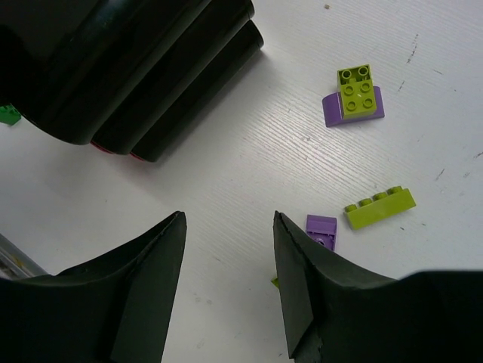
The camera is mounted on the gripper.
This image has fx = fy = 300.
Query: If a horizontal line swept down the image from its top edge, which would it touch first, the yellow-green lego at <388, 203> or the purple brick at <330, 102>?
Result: The purple brick.
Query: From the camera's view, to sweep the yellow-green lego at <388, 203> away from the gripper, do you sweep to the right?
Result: Yes.
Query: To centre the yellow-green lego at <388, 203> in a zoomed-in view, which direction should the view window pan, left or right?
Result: Right.
